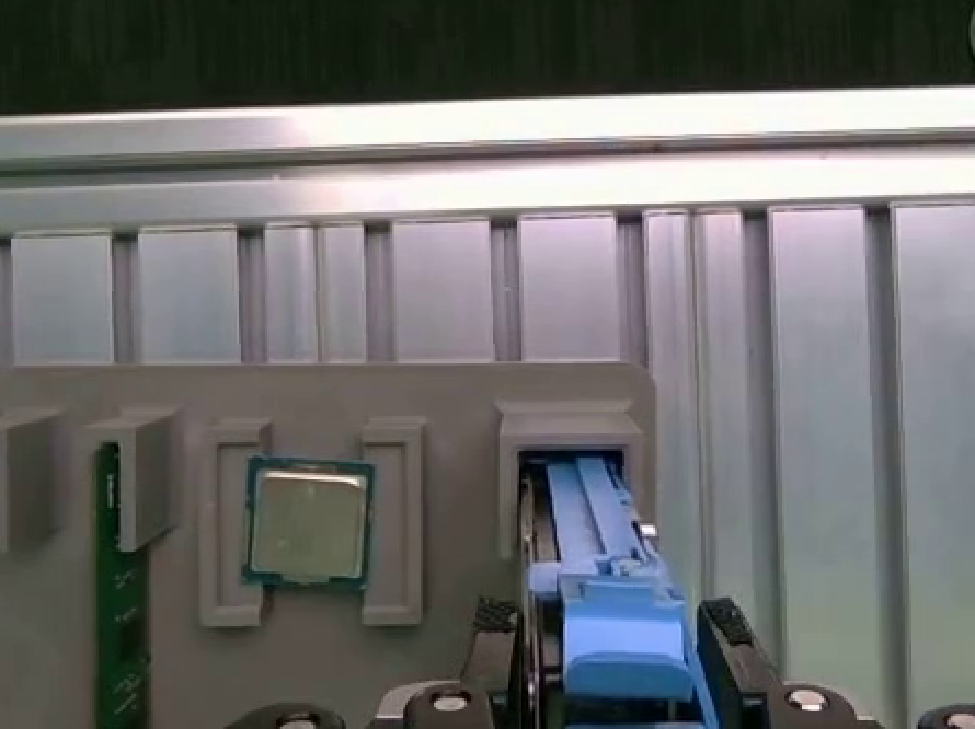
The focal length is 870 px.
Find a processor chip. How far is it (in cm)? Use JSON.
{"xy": [310, 506], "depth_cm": 24.9}
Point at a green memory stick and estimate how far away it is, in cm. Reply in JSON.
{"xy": [121, 572], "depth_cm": 24.3}
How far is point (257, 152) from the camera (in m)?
0.270
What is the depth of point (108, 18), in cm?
108.8
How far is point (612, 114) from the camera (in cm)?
27.3
